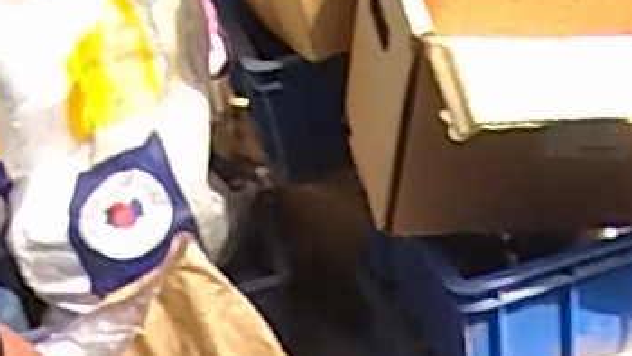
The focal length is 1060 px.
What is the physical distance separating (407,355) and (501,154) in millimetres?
238

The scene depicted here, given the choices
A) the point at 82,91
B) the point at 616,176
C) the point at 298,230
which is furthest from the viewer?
the point at 298,230

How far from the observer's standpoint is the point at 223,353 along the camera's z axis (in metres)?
0.812

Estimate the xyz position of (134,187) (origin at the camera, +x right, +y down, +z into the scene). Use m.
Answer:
(-0.177, 0.009, 1.062)

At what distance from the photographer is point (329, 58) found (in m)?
0.978

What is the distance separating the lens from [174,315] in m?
0.800

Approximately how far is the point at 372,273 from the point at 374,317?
4.4 centimetres

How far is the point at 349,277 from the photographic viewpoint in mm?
1107

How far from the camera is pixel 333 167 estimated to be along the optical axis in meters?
1.036

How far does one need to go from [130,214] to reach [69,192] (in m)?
0.066

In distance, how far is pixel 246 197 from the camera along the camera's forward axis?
3.963ft

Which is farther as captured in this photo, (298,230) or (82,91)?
(298,230)

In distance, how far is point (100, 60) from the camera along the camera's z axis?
1.046m

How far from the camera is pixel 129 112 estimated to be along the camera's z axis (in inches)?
41.95

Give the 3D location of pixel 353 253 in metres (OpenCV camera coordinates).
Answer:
(0.039, 0.079, 1.100)

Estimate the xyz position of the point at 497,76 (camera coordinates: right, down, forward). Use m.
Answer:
(0.135, -0.076, 0.784)

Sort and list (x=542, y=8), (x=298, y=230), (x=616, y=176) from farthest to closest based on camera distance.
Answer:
(x=298, y=230)
(x=542, y=8)
(x=616, y=176)

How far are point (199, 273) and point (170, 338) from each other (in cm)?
5.5

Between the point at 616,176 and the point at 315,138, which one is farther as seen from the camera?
the point at 315,138

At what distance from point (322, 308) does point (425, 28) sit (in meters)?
0.456

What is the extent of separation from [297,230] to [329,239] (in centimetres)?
5.0

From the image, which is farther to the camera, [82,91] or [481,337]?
[82,91]

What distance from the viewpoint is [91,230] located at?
1.066 meters
